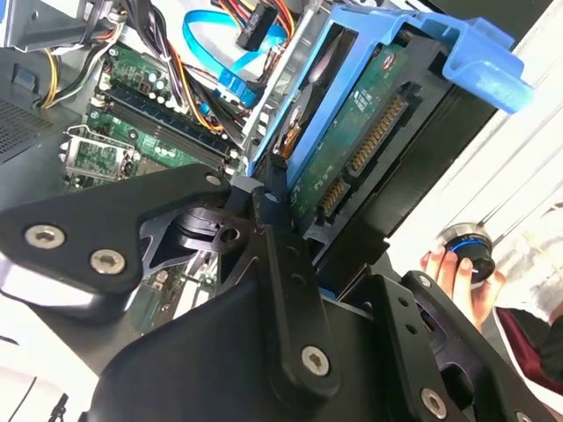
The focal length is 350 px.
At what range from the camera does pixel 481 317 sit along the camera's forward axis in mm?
474

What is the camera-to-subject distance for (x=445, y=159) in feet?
0.319

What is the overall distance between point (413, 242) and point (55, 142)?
44.0 cm

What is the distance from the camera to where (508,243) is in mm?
470

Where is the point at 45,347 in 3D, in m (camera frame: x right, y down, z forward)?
(-0.041, 0.024, 0.061)

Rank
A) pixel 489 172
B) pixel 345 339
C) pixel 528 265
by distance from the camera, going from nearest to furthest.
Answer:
pixel 345 339 < pixel 489 172 < pixel 528 265

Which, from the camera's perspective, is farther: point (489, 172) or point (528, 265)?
point (528, 265)

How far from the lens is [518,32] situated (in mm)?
182

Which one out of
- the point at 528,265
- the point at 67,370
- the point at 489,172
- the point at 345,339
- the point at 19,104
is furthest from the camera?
the point at 528,265

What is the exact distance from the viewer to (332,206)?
0.362ft

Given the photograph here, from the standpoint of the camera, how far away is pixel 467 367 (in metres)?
0.093

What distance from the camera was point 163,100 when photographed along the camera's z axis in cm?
35.4

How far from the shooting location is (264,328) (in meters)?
0.071

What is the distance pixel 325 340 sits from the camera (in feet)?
0.223

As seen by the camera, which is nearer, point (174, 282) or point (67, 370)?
point (67, 370)

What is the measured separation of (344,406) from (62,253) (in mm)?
58

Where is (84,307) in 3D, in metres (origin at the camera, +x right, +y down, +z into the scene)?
(-0.034, 0.017, 0.061)

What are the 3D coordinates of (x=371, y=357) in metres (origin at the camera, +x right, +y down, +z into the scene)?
(0.021, 0.034, 0.079)

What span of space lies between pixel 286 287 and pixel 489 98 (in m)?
0.067

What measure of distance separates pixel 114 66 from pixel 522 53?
41.1 centimetres

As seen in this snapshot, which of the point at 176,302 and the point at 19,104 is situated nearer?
the point at 19,104

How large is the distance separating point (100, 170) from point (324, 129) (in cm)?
36.1

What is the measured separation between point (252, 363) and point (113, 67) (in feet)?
1.211
